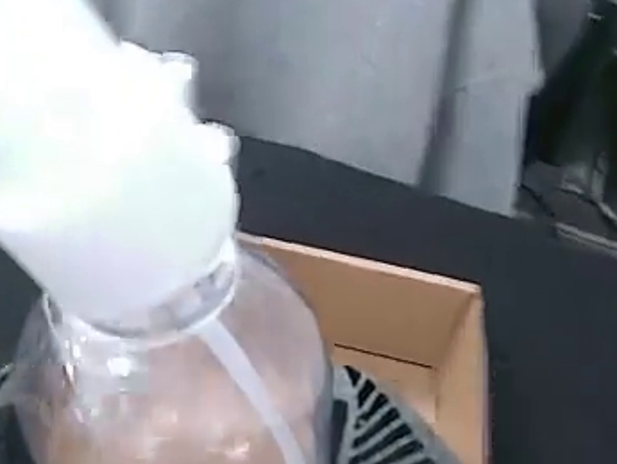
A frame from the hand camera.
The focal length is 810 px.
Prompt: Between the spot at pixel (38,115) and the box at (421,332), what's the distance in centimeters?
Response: I'd say 30.1 cm.

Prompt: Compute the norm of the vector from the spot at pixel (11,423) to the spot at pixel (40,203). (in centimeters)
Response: Around 5.0 cm, point to point.

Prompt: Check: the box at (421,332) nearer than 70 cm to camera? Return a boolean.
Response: true

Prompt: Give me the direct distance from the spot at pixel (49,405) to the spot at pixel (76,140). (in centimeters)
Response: About 4.8 cm, straight-line.

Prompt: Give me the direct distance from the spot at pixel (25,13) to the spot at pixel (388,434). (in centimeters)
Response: Around 7.1 cm.

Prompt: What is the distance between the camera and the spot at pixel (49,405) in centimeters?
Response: The spot at pixel (49,405) sits about 10.5 cm away.

